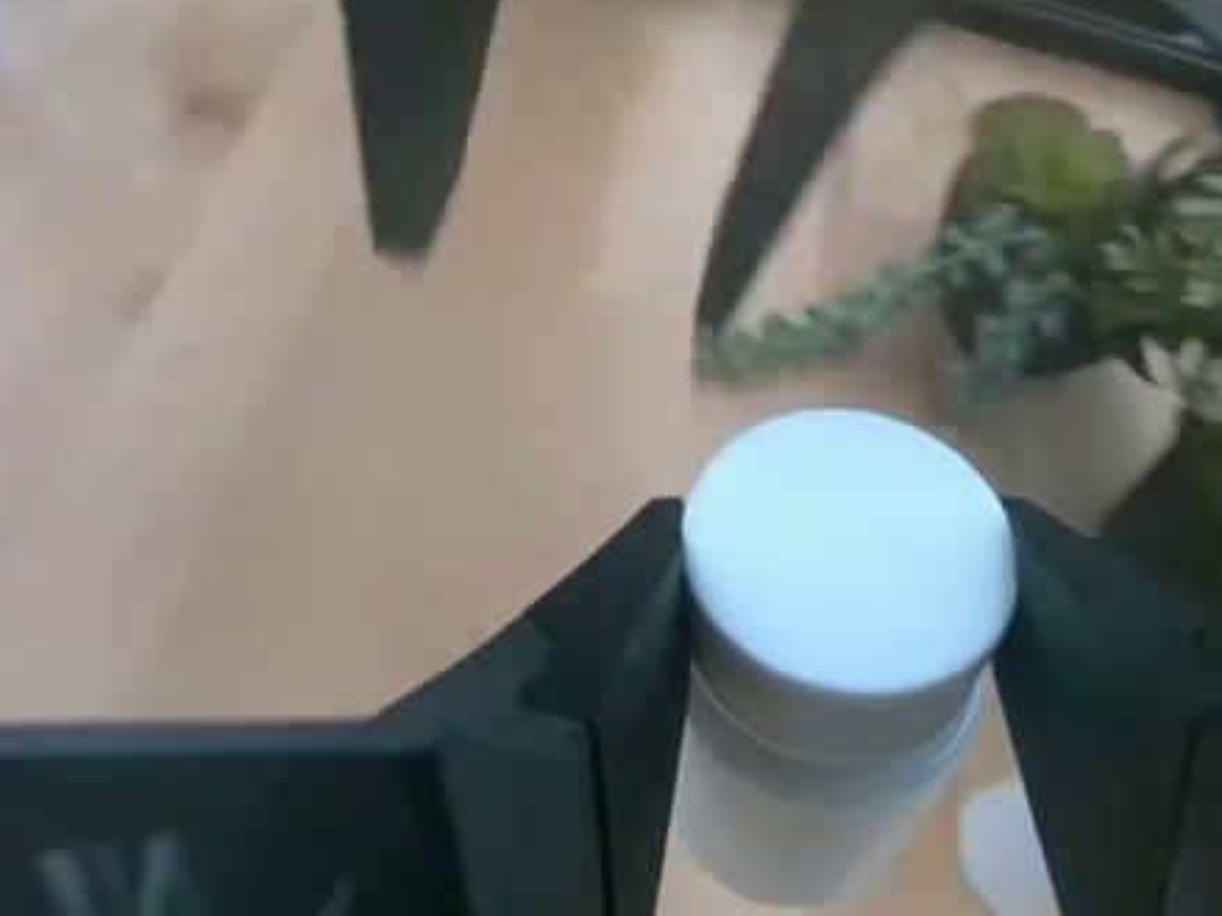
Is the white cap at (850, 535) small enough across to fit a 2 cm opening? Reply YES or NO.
NO
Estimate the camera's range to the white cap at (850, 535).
9.9 cm
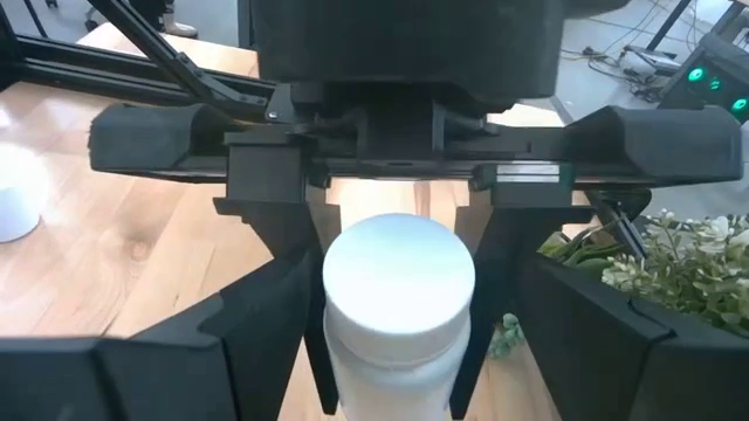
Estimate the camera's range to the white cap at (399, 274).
8.3 cm
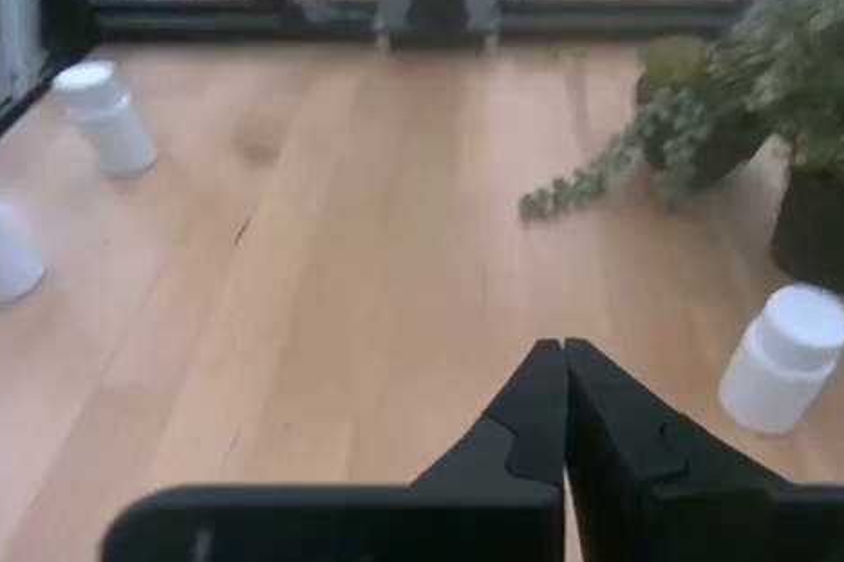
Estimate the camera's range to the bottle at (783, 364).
25.9 cm
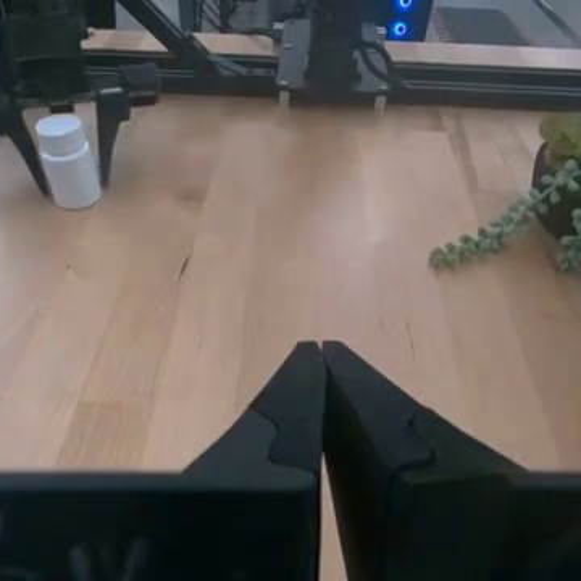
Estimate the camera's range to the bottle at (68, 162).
41.8 cm
